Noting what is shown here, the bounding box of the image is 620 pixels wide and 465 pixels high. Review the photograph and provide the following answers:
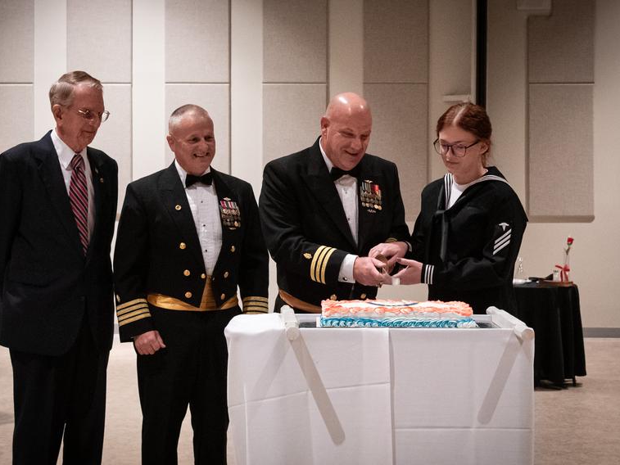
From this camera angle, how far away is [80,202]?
8.53ft

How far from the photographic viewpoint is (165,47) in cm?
744

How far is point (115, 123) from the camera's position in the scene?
742 centimetres

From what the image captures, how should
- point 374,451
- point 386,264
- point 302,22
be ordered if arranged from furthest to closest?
point 302,22, point 386,264, point 374,451

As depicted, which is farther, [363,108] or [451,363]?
[363,108]

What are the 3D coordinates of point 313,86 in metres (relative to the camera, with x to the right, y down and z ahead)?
(0.03, -1.39, 7.48)

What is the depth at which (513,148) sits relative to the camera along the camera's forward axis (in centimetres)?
765

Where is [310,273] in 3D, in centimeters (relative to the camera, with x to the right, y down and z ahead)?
(0, 12, 229)

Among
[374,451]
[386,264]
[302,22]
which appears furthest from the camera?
[302,22]

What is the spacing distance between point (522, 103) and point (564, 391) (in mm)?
3380

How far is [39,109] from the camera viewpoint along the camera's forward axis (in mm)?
7471

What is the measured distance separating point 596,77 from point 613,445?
15.4 ft

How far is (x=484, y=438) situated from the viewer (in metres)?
1.81

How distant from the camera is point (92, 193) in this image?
268cm

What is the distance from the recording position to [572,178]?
764cm

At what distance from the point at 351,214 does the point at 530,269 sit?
5579 millimetres

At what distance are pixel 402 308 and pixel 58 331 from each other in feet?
3.82

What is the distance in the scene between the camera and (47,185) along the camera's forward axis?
8.26ft

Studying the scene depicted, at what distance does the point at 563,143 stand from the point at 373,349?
6374 mm

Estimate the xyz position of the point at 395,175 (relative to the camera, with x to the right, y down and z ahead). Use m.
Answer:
(0.28, -0.19, 2.62)

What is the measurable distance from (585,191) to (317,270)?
6015 millimetres

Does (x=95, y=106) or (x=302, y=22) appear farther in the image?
(x=302, y=22)

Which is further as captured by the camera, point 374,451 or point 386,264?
point 386,264
